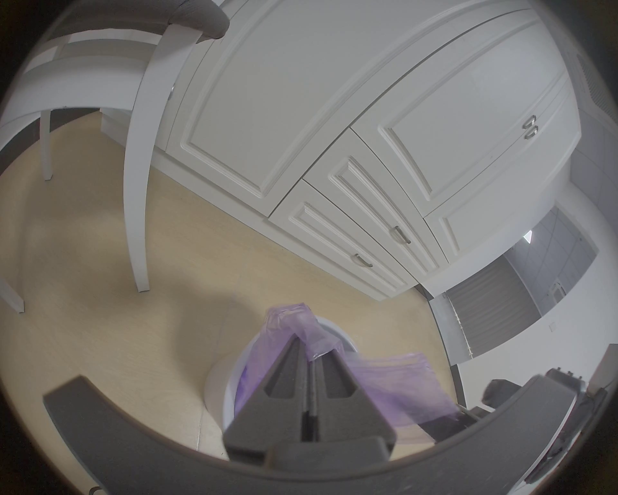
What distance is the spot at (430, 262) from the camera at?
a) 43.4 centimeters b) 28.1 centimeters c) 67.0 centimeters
c
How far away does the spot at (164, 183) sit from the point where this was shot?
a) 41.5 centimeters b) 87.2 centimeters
a
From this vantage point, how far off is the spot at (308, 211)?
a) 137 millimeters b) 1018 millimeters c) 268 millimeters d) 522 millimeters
d
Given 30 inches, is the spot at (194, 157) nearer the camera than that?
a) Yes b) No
a
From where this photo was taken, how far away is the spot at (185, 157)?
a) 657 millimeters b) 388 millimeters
b
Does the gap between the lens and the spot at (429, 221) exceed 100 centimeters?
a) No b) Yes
a
